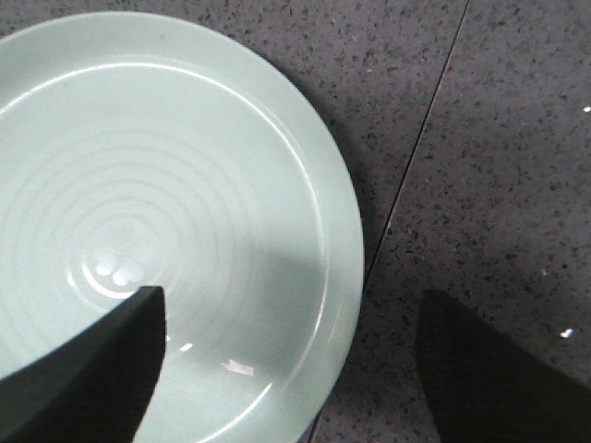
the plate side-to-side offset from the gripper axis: 4.8 cm to the left
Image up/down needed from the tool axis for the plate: Up
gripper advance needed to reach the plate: 7.1 cm
